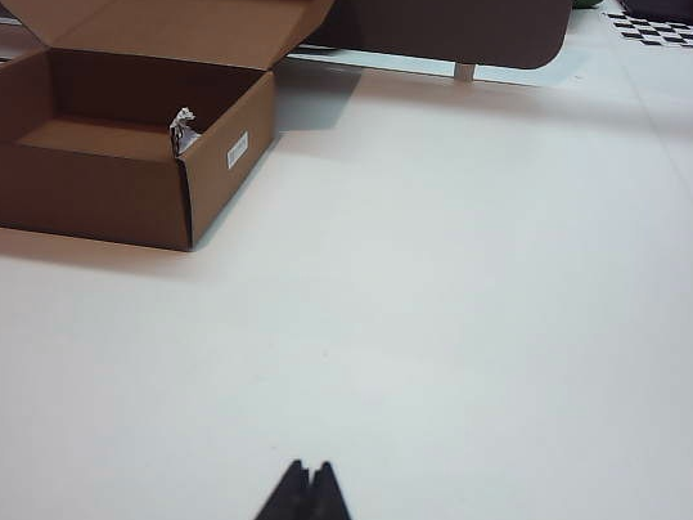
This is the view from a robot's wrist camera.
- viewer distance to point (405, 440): 10.4 inches
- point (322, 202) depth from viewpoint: 17.2 inches
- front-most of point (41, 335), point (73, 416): point (73, 416)
